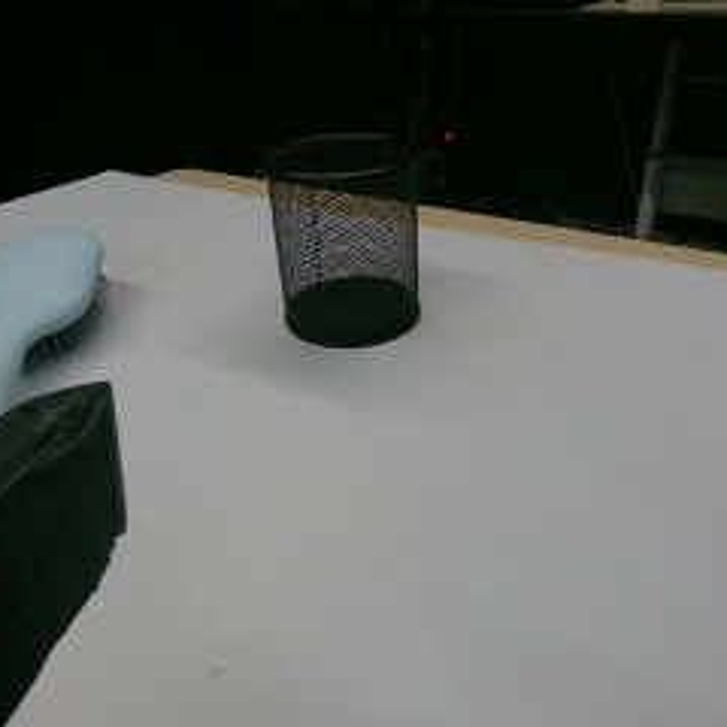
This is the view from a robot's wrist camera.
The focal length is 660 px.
Could you tell me whether the cup would fit into a gap 3.9 cm wide? (yes/no) Answer: No
How far away does the cup sit from the point where this was shot? Report lengths in centimetres. Answer: 32.0
What's the biggest dimension of the cup? Report lengths in centimetres. Answer: 12.8
